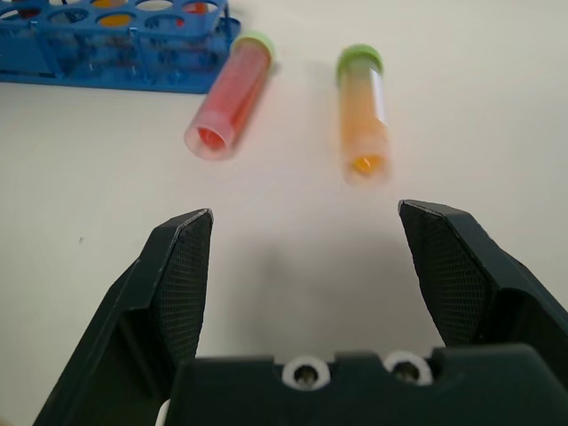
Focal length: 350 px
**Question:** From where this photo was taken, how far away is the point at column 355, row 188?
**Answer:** Its depth is about 20 centimeters.

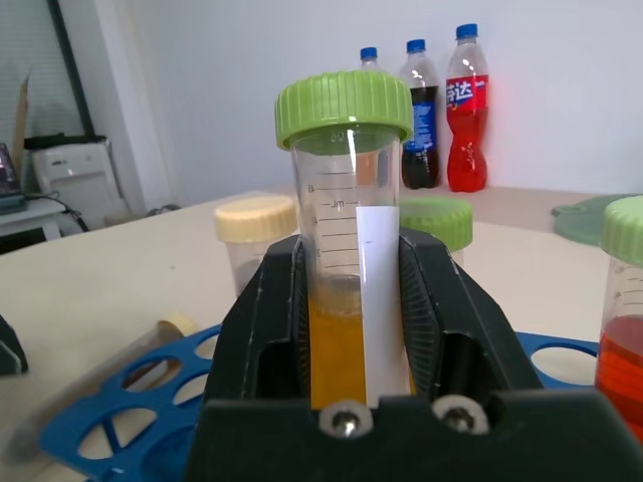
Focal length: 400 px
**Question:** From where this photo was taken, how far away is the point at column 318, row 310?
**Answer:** Its depth is about 9 centimeters.

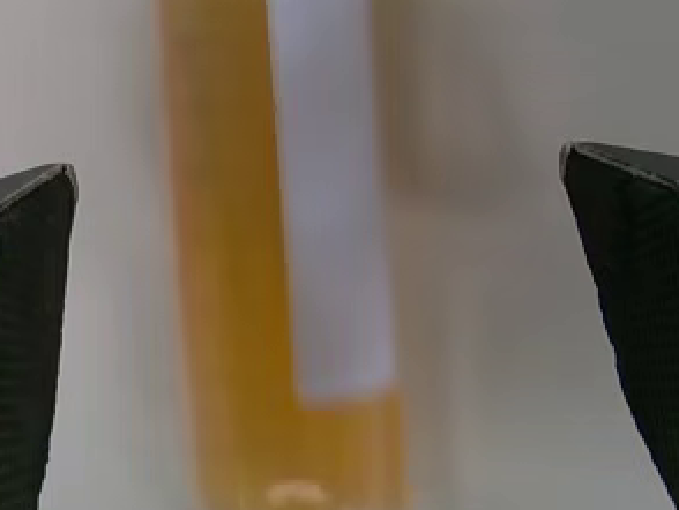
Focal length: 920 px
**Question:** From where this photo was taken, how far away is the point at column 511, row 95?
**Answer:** Its depth is about 13 centimeters.

